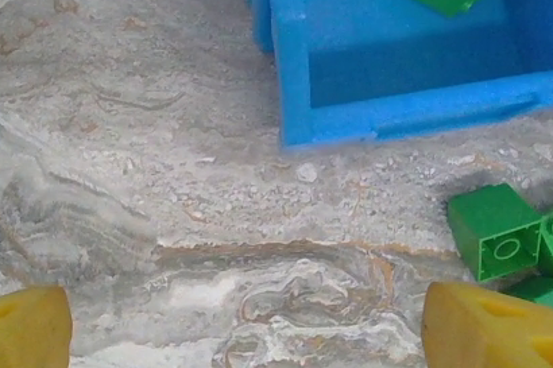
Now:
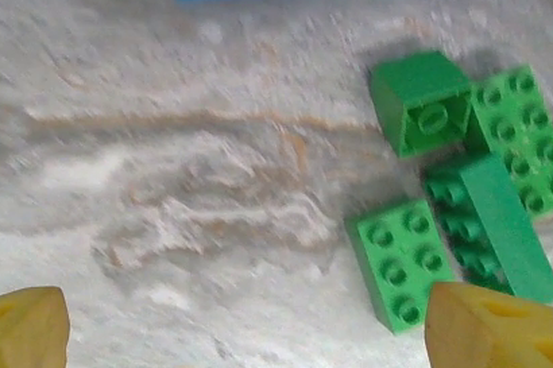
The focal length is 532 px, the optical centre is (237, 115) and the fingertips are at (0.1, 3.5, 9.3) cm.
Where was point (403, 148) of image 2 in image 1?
[481, 272]
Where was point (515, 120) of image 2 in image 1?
out of view
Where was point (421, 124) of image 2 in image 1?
[495, 252]
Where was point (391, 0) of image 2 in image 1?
[462, 139]
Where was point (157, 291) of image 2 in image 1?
out of view
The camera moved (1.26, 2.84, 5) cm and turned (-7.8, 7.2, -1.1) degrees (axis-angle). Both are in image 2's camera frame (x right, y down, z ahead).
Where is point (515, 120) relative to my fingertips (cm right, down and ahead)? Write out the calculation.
In image 1: out of view, so can't triangulate
Depth ≈ 22.5 cm
Right of the camera = (x - centre x) * depth / focal length = (515 - 237) * 22.5 / 532 = 11.8 cm
Down from the camera = (y - centre y) * depth / focal length = (120 - 115) * 22.5 / 532 = 0.2 cm
Offset = (right, down, depth) - fingertips = (11.8, 0.2, 22.5) - (0.1, 3.5, 9.3) = (11.7, -3.3, 13.2) cm
Would the fingertips close on that exact spot? no
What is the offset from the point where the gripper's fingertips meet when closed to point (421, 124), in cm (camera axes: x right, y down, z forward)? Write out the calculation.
In image 1: (495, 252)
Lens distortion: small
Without the rotation = (495, 252) rotated by (7.8, -7.2, 1.1) degrees = (410, 176)
Parallax in y = 176 - 124 = 52 px
Pixels from centre = 176 - 115 = 61 px
Depth = (focal length * move down - pixels from centre * move ahead) / parallax = (532 * 2.84 - 61 * 5) / 52 = (1510.88 - 305) / 52 = 1205.88 / 52 = 23.2 cm
Right of the camera = (x - centre x) * depth / focal length = (421 - 237) * 23.2 / 532 = 8.0 cm
Down from the camera = (y - centre y) * depth / focal length = (124 - 115) * 23.2 / 532 = 0.4 cm
Offset = (right, down, depth) - fingertips = (8.0, 0.4, 23.2) - (0.1, 3.5, 9.3) = (7.9, -3.1, 13.9) cm
Would the fingertips close on that exact spot? no
